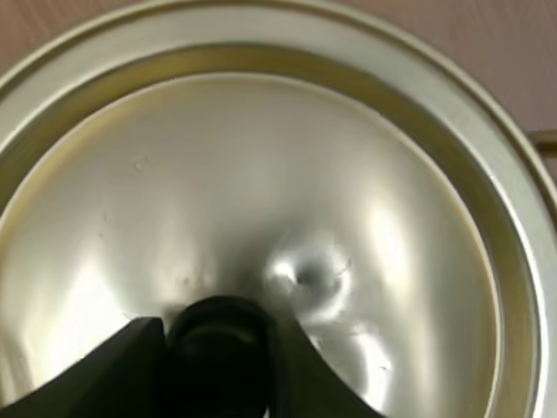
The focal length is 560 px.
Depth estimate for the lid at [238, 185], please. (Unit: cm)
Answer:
15.3 centimetres
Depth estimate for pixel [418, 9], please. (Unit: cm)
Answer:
21.2 centimetres
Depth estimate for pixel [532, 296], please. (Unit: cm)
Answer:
14.3 centimetres
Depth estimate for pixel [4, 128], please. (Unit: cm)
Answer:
14.1 centimetres
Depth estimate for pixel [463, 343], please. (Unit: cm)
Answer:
14.6 centimetres
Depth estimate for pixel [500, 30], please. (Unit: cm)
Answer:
21.4 centimetres
